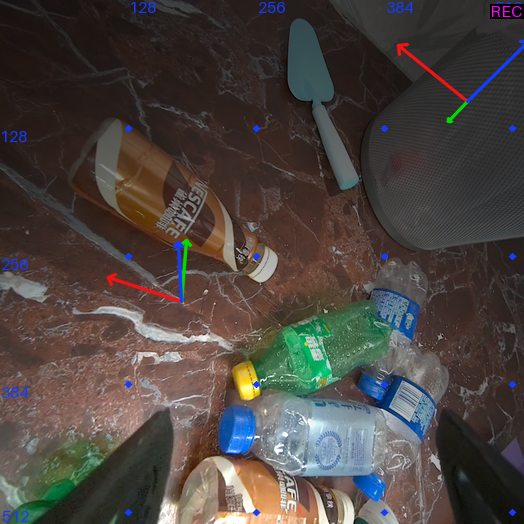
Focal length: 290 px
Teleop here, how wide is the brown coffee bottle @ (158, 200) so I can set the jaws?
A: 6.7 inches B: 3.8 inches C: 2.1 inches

C: 2.1 inches

